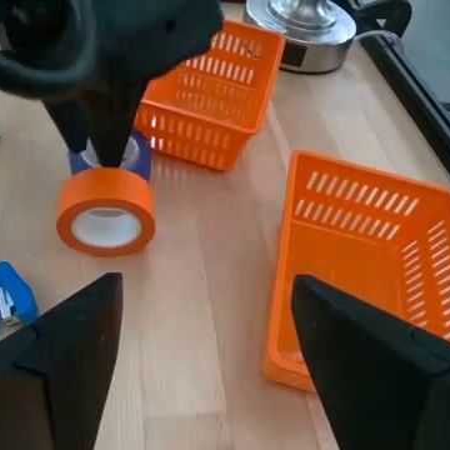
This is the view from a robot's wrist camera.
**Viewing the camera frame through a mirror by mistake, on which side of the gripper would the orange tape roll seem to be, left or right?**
Right.

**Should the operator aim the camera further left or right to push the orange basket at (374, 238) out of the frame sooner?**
Left.

